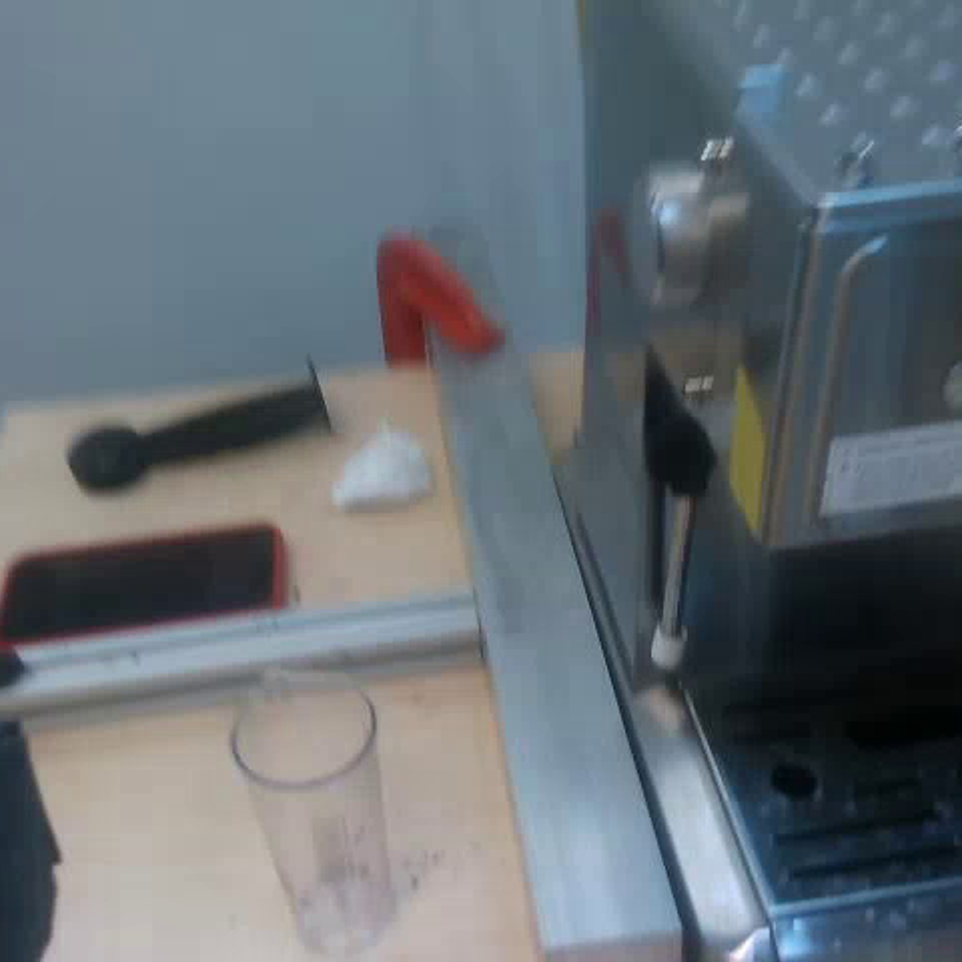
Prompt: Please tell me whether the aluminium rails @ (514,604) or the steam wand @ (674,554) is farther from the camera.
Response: The aluminium rails.

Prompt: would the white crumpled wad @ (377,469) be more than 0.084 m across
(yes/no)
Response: No.

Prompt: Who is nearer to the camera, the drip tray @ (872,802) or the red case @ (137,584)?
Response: The drip tray.

